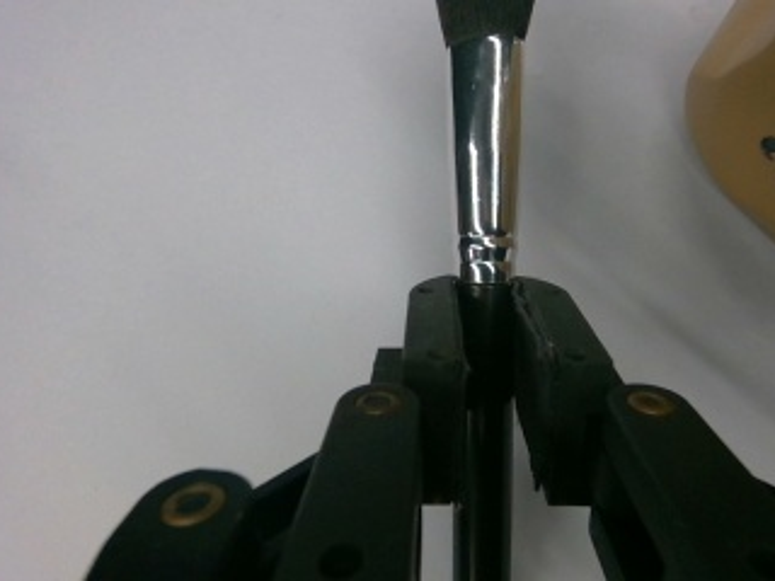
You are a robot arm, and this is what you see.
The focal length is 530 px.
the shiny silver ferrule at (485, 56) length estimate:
3.9 centimetres
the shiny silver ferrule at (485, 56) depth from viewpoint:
8.2 centimetres
